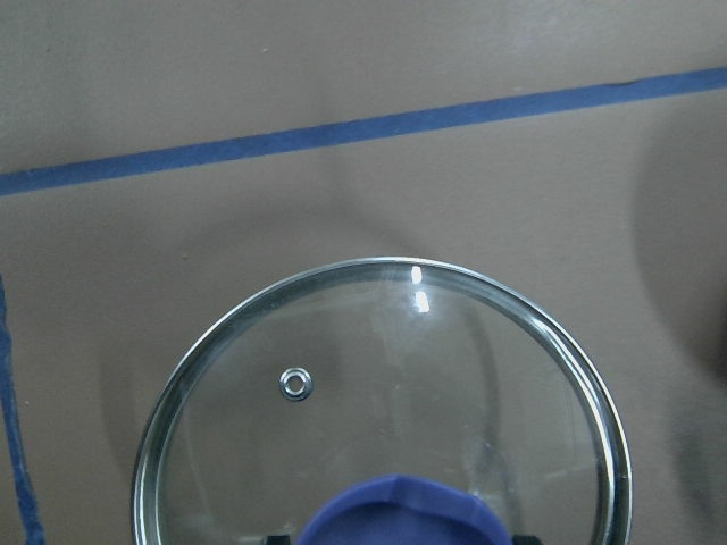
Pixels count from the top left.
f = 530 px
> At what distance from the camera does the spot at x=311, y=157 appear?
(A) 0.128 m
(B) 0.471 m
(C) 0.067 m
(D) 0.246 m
(D)
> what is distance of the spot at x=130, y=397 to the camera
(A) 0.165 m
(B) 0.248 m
(B)
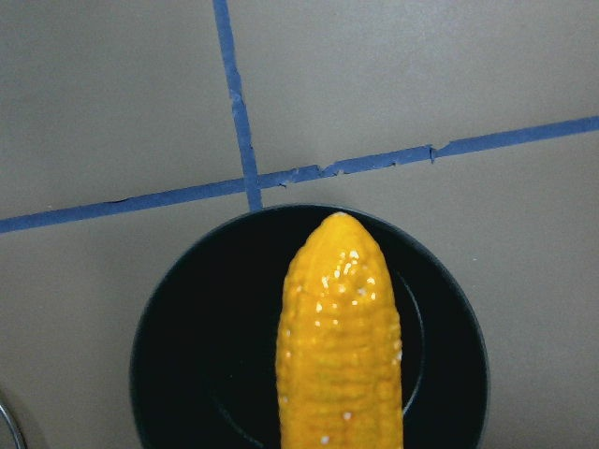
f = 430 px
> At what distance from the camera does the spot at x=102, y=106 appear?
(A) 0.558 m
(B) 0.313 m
(B)
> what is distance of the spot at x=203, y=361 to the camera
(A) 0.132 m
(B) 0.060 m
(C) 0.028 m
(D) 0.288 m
(D)
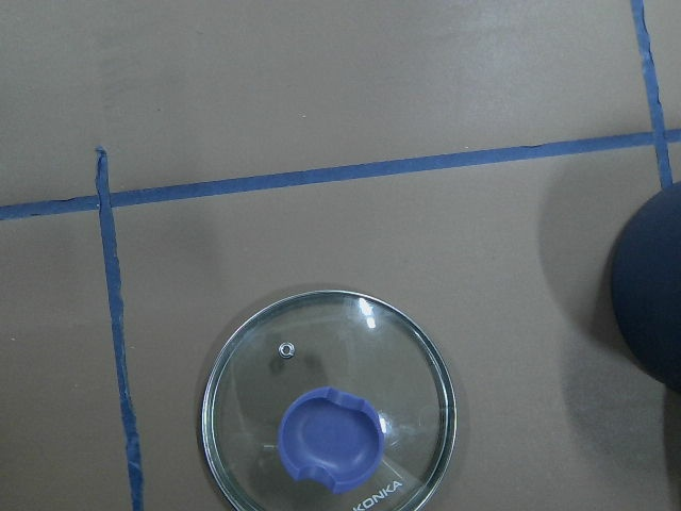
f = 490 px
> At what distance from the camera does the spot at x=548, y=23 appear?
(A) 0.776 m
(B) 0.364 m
(B)
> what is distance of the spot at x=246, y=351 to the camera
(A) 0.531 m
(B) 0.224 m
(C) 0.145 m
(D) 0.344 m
(D)
